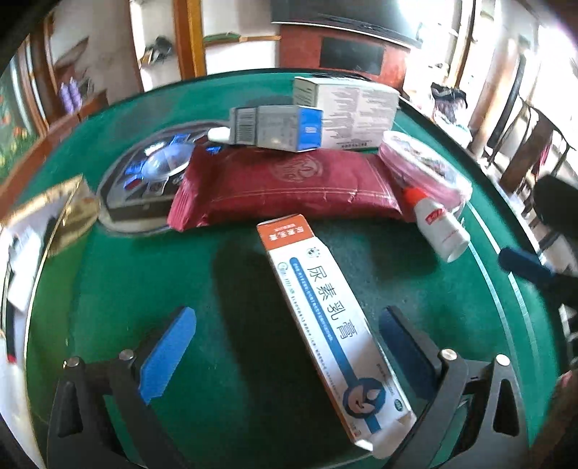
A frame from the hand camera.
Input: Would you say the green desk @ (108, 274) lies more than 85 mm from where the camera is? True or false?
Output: true
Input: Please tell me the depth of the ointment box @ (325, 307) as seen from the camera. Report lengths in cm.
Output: 10.2
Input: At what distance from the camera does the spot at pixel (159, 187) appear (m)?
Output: 0.173
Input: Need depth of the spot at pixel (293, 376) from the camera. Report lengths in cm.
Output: 9.7
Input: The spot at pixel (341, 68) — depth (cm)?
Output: 121.8
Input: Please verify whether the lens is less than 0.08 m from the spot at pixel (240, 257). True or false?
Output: false
